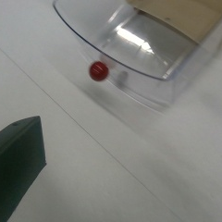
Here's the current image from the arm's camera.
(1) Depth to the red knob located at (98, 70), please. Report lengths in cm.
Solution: 16.3 centimeters
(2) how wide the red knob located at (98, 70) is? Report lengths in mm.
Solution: 16 millimeters
